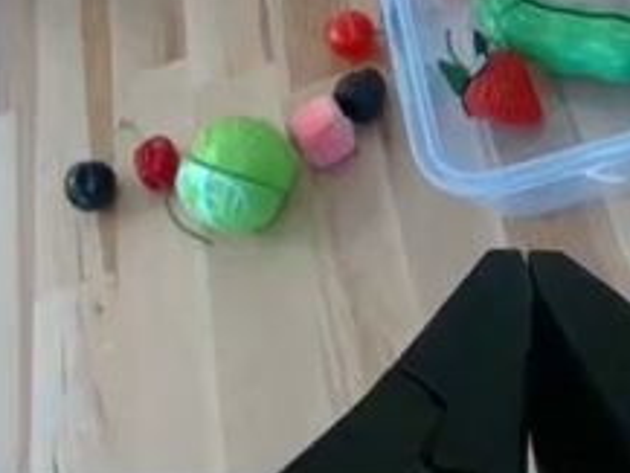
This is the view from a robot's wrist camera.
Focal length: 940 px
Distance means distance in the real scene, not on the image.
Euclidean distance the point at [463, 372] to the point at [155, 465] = 35 centimeters
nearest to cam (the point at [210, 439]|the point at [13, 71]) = the point at [210, 439]
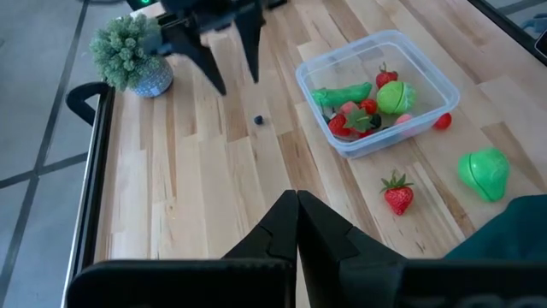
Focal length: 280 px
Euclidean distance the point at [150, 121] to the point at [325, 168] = 35 centimeters
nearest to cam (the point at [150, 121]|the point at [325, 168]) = the point at [325, 168]
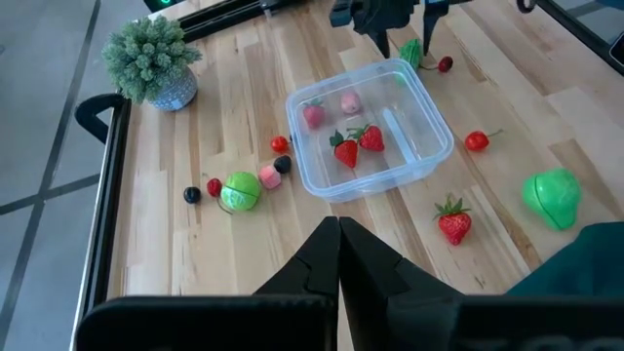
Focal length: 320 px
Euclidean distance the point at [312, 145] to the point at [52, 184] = 223 centimeters
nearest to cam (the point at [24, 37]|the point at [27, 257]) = the point at [27, 257]
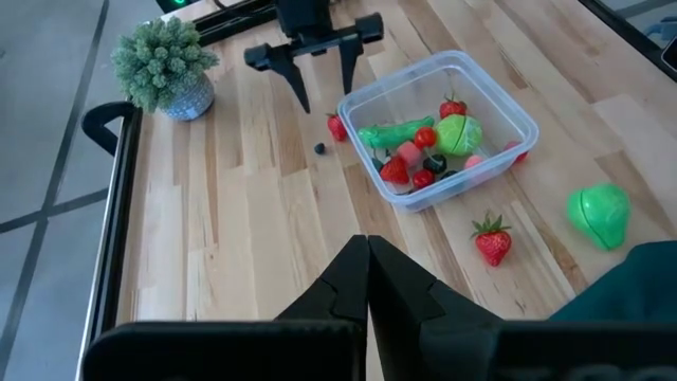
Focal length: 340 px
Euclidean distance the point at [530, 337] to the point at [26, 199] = 270 centimeters
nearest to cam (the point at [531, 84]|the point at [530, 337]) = the point at [530, 337]
